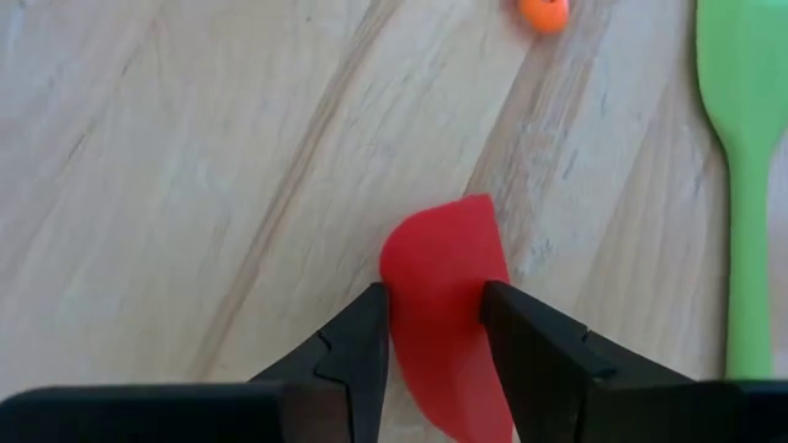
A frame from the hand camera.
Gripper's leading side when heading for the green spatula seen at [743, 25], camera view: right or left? Right
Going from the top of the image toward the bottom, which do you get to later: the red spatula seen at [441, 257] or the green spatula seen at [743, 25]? The red spatula
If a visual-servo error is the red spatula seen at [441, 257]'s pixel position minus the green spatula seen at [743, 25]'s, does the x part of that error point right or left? Left
